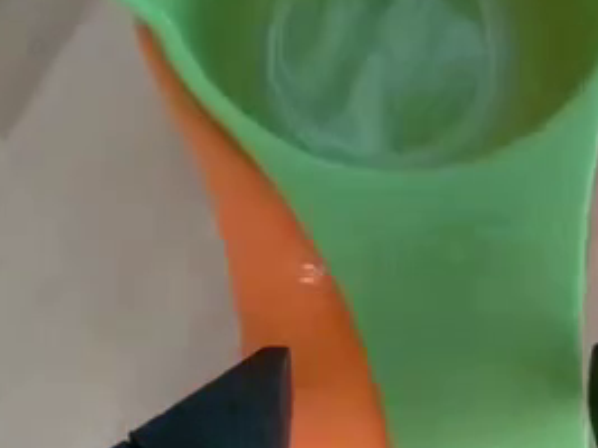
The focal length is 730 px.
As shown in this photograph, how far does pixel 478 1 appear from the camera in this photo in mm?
153

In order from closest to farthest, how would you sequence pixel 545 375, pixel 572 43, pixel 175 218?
pixel 545 375 < pixel 572 43 < pixel 175 218

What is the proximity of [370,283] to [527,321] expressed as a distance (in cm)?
2.3

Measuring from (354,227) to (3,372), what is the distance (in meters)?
0.100

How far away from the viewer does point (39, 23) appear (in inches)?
7.41

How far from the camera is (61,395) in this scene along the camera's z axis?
0.163m

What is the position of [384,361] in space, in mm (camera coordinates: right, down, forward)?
(13, 20, 104)

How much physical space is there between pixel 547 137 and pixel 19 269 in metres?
0.123

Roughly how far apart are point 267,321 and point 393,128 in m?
0.062

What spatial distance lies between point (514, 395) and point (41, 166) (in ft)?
0.408

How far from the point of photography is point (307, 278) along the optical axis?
10.7 centimetres

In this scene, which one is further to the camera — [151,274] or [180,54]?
[151,274]

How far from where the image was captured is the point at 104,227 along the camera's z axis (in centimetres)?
17.2

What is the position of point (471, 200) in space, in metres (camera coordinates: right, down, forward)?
(0.025, -0.003, 0.104)

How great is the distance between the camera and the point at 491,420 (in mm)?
103

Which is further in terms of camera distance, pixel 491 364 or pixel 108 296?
pixel 108 296

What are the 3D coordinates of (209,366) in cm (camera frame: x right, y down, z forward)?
(-1.9, 3.1, 16.1)

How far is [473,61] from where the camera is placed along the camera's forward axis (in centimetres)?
15.3

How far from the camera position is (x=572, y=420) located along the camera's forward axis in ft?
0.334

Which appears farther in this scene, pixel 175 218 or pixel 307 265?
pixel 175 218

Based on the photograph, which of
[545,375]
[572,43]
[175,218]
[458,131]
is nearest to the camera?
[545,375]

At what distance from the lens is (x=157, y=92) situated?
17.9 cm

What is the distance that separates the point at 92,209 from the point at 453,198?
98mm
